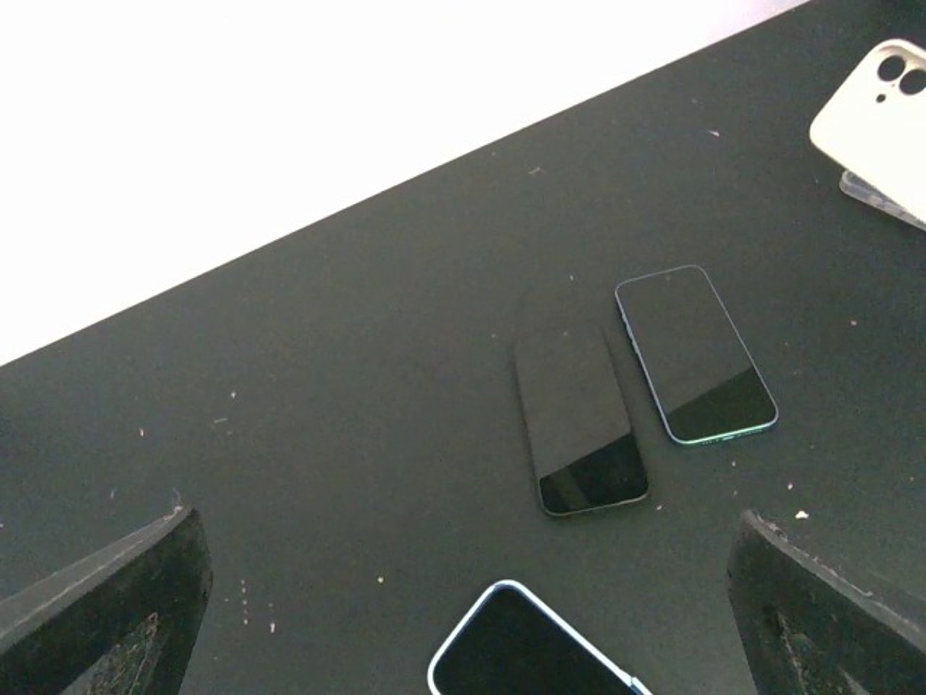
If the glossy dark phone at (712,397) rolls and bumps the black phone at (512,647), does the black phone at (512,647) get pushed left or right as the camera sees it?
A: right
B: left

B

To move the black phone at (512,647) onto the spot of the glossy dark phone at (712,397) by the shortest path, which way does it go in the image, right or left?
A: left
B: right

B

